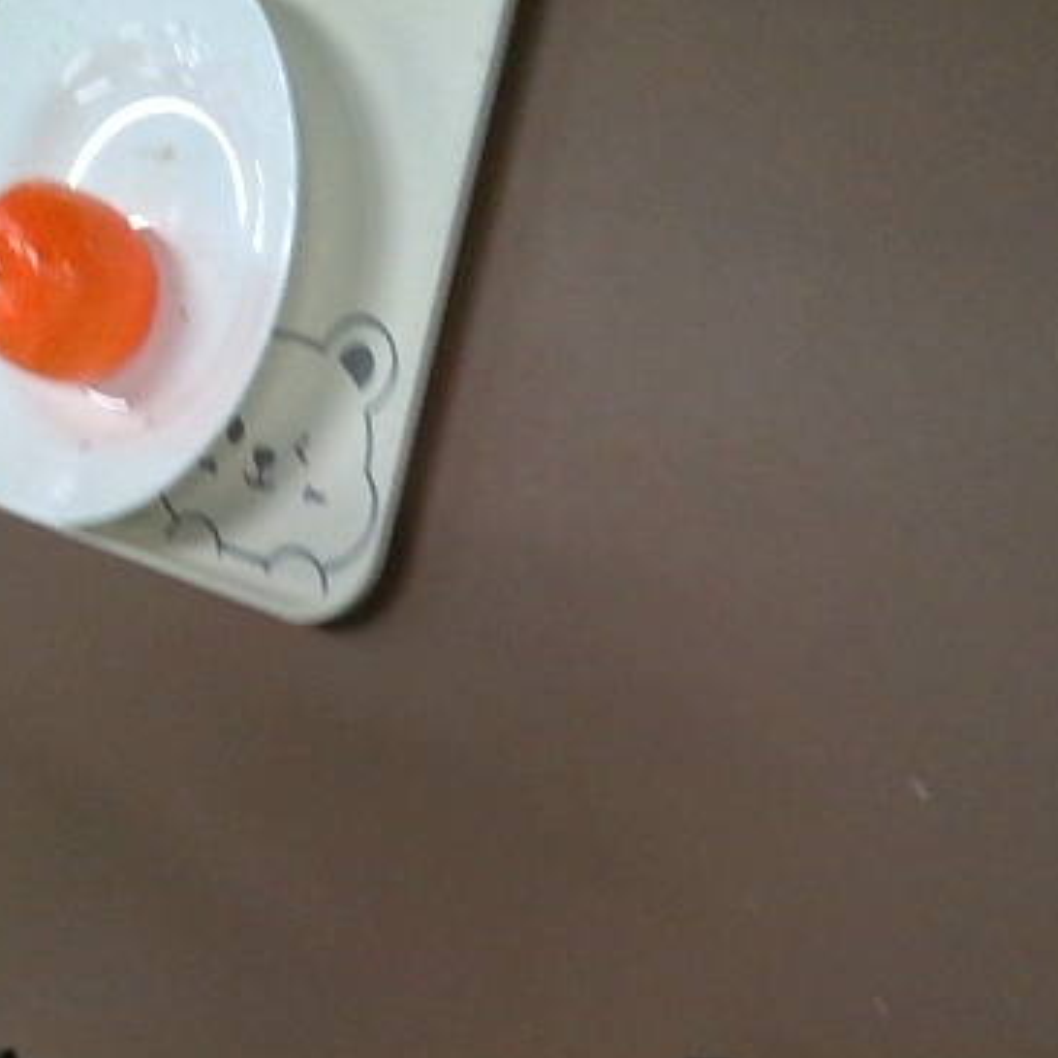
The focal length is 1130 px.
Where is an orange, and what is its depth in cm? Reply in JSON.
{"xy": [56, 271], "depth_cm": 40.7}
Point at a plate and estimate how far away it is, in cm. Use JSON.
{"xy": [132, 88], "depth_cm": 43.5}
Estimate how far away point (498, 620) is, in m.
0.374
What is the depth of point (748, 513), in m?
0.326
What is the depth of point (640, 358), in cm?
34.2
